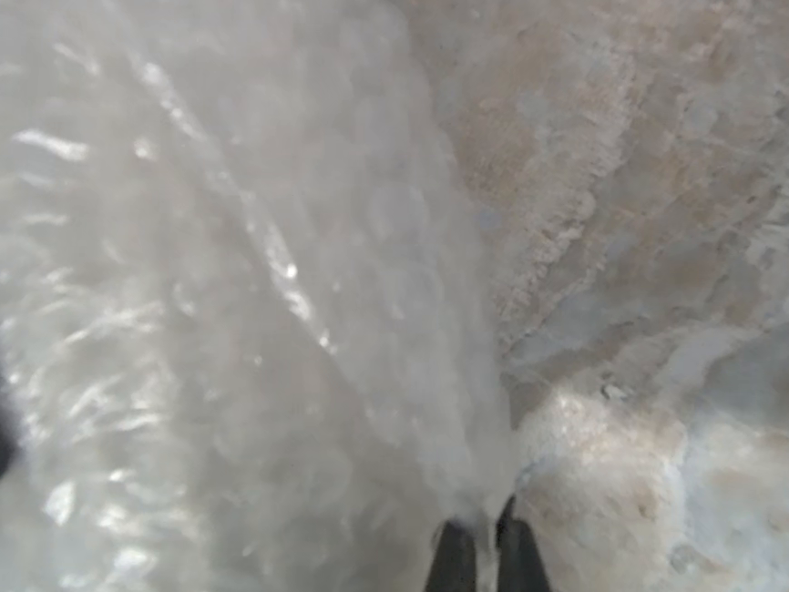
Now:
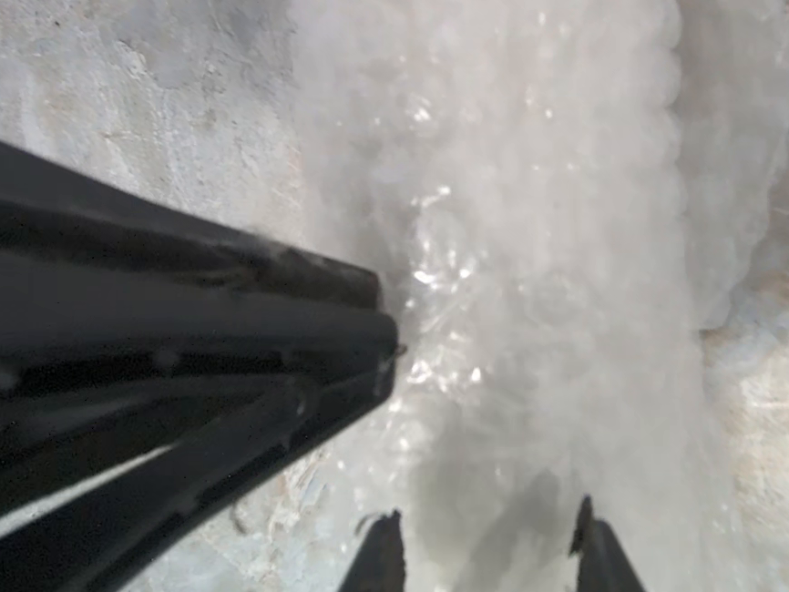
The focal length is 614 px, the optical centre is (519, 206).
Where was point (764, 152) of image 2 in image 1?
out of view
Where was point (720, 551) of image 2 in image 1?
out of view
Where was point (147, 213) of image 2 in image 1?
moved
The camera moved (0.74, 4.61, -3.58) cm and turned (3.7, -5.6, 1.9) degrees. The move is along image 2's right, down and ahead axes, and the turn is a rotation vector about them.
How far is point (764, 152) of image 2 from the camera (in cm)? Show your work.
Match in image 1: out of view, so can't triangulate
Estimated depth ≈ 14.0 cm
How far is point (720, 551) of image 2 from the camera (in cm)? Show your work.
Match in image 1: out of view, so can't triangulate
Estimated depth ≈ 15.8 cm
